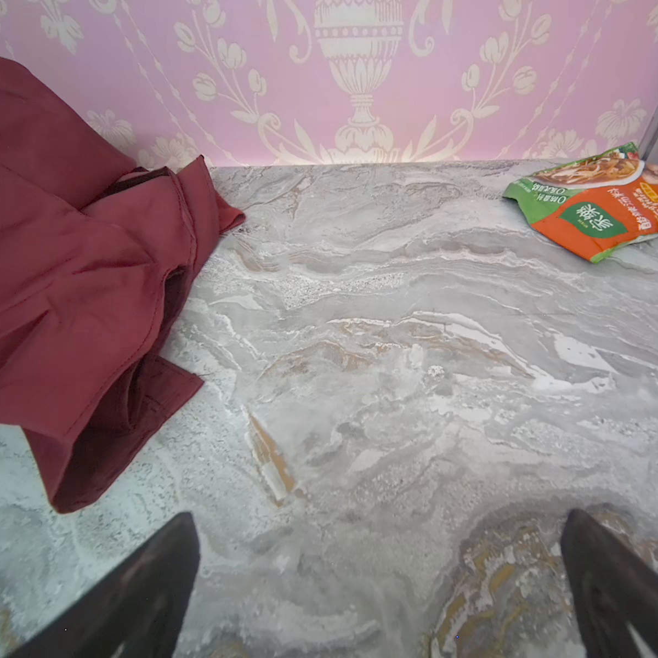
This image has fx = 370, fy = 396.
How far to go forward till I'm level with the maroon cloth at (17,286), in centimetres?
12.6 centimetres
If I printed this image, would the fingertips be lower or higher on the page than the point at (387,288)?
lower
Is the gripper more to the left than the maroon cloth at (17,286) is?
no
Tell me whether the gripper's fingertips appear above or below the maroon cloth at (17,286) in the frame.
below
